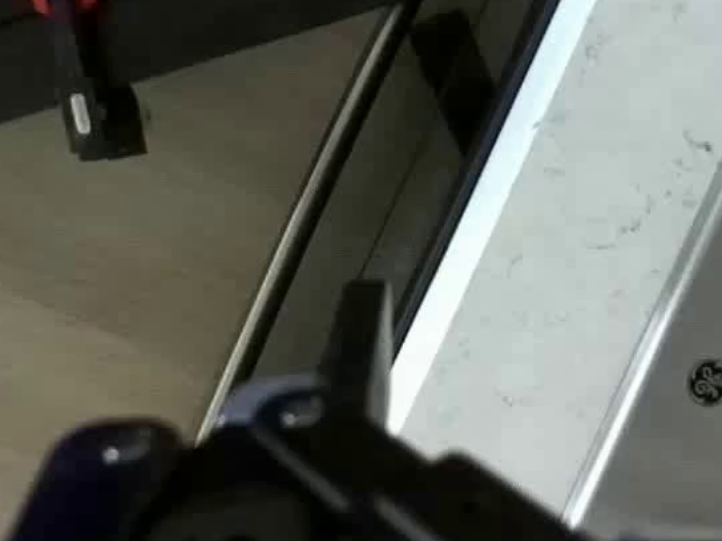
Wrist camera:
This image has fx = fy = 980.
Input: Let me know the depth of the spot at x=496, y=225. Report lengths in cm. No need to be exact. Answer in JSON.
Output: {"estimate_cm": 33}
Input: distance the spot at x=169, y=148 and the spot at x=382, y=367
Report lengths in cm. No need to be exact. Answer in JSON.
Output: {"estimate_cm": 106}
Input: How far off is the spot at x=382, y=367 from whoever took this picture? Report lengths in cm. No need to be exact. Answer in JSON.
Output: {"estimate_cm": 14}
Input: Give the depth of the spot at x=411, y=428 relative to the camera. Report lengths in cm. No need to be exact. Answer in JSON.
Output: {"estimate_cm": 34}
Input: Please estimate how far the spot at x=496, y=225 lies from the spot at x=186, y=255. Report lengths in cm. No need to be exact. Answer in JSON.
Output: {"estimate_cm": 89}
Input: Which one's further back, the spot at x=148, y=507 or the spot at x=140, y=233? Answer in JSON.
Output: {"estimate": "spot at x=140, y=233"}
Input: Give an estimate of the distance between the spot at x=148, y=507 and the spot at x=140, y=233. Report lengths in cm. No need to be exact. Answer in JSON.
Output: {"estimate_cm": 110}
Input: What depth does the camera see the spot at x=186, y=255 at? Report lengths in cm. No need to be exact. Answer in JSON.
Output: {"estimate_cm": 119}
